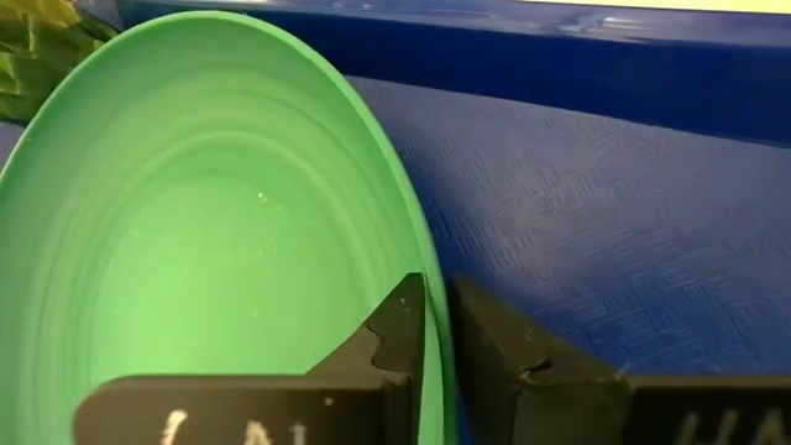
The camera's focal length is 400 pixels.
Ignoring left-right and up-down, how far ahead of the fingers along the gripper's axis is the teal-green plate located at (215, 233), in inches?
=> Approximately 2.4 in.
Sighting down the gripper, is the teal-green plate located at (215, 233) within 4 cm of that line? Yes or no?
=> No.
